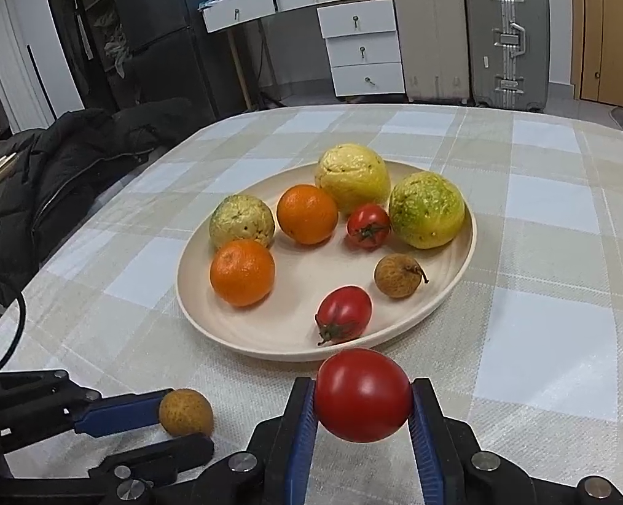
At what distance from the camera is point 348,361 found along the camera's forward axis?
0.11m

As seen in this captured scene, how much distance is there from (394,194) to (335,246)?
5.8 cm

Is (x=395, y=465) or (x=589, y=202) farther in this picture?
(x=589, y=202)

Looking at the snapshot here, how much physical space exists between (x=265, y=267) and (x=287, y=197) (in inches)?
2.15

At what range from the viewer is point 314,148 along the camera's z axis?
1.361ft

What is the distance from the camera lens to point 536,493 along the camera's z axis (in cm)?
5.9

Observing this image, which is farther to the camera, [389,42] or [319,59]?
[319,59]

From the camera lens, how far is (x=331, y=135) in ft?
1.43

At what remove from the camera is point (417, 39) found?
1.40 metres

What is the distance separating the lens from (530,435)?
131mm

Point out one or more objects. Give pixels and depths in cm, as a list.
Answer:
- red tomato [361, 395]: 10.0 cm

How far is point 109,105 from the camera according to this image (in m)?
2.41

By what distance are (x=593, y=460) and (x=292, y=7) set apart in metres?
1.87

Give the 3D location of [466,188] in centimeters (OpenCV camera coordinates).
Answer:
(12.6, -5.6, 29.1)

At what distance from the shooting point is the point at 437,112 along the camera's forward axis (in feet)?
1.44

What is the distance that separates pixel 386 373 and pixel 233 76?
7.368 feet

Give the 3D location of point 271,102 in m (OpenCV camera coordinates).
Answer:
(-0.266, -0.928, 2.200)

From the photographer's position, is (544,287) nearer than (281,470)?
No
